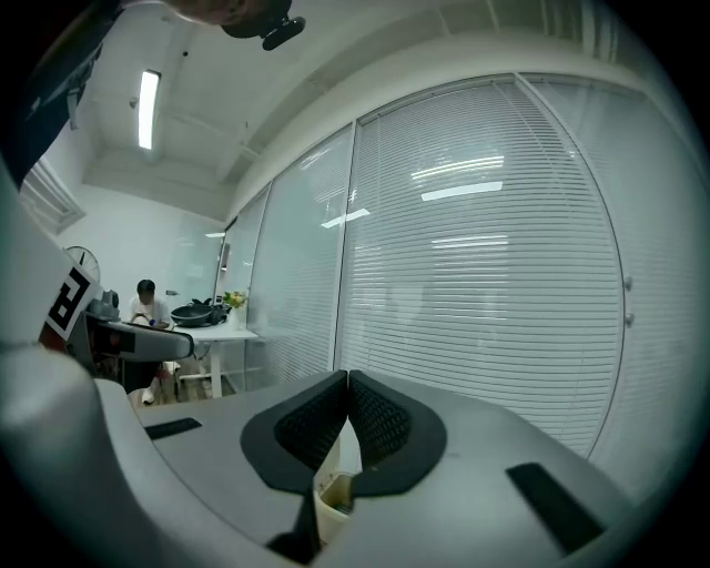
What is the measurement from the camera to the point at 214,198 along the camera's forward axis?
198.3 centimetres

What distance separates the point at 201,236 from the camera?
1.845 meters

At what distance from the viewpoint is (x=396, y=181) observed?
637 mm

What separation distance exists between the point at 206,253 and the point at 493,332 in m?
2.994

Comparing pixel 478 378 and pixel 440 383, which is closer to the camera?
pixel 478 378

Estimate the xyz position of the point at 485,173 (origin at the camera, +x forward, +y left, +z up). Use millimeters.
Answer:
(430, -449, 380)

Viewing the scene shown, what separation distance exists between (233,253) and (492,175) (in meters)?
2.394

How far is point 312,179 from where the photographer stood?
99.9 centimetres

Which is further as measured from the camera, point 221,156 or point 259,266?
point 221,156

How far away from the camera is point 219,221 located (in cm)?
202.9

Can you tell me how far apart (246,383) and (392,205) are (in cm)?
171.9

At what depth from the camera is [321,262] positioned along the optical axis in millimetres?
825

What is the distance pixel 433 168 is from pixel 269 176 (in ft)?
5.183

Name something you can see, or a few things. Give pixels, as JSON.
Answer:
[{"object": "bin", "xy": [333, 495]}]

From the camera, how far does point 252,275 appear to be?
51.85 inches

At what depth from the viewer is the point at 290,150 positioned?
125.9cm

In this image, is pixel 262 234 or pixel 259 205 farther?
pixel 259 205

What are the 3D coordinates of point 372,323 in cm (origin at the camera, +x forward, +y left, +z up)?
(62.6, -6.5, -15.1)
